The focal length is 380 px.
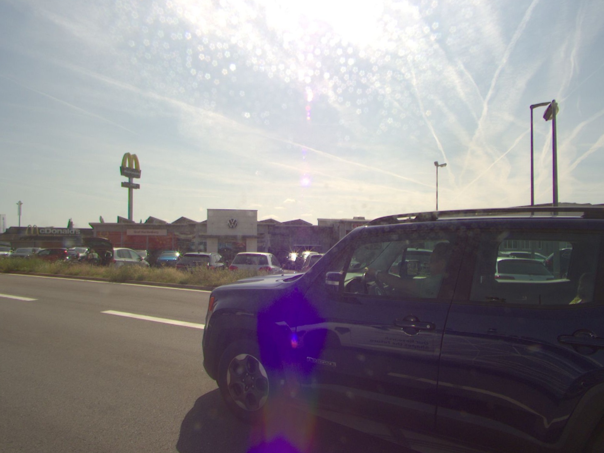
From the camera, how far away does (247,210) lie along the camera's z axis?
34040 mm

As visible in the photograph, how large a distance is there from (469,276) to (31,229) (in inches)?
2363

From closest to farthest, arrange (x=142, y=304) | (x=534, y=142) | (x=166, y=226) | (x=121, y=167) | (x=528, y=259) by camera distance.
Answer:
(x=528, y=259) → (x=142, y=304) → (x=534, y=142) → (x=166, y=226) → (x=121, y=167)

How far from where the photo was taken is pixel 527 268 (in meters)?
2.21

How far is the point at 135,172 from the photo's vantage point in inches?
2038

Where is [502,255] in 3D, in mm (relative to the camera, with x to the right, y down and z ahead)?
(1152, 160, 2196)

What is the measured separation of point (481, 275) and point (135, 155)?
183 ft

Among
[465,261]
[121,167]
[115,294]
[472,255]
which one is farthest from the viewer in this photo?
[121,167]

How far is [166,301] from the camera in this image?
919 centimetres

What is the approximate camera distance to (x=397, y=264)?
3.93m

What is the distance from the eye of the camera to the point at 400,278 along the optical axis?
9.31 ft

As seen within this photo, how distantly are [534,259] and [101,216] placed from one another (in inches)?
1621

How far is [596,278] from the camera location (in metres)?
2.94

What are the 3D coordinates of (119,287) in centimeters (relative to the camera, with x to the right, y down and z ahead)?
(-575, 186, 1182)

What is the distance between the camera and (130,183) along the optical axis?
2004 inches

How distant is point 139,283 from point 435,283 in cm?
1224

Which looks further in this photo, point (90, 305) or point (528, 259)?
point (90, 305)

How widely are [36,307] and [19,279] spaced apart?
776 cm

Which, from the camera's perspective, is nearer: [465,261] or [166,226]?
[465,261]

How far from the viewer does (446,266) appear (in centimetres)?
273

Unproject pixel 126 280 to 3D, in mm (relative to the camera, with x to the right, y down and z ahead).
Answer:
(-6206, 1835, 13252)

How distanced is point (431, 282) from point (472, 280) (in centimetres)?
36

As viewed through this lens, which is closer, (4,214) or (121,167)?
(121,167)
